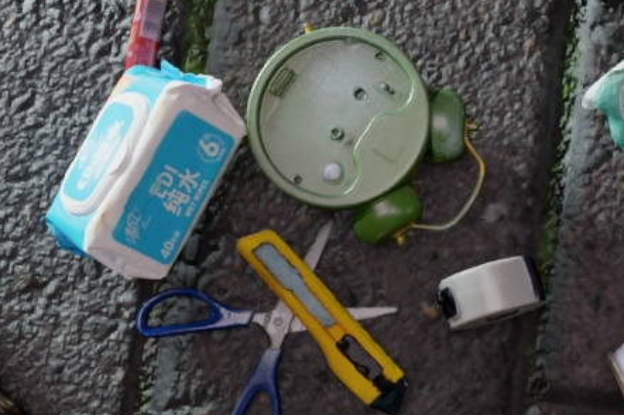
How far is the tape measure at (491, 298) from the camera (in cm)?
81.1
